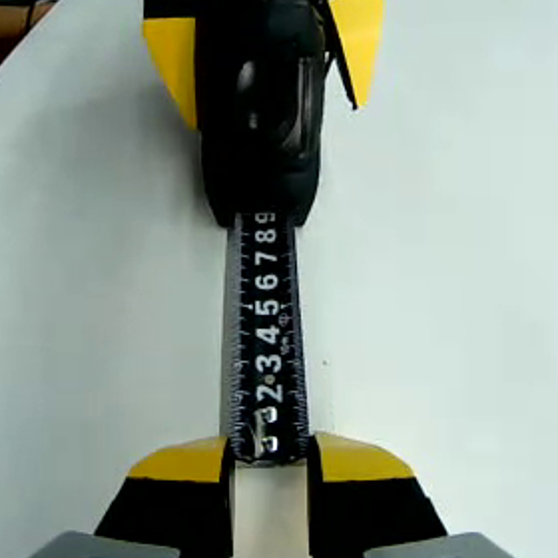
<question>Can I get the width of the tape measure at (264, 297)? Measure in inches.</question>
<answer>Just about 0.9 in.</answer>
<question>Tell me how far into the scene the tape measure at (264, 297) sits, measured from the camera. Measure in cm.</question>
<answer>14.2 cm from the camera.</answer>
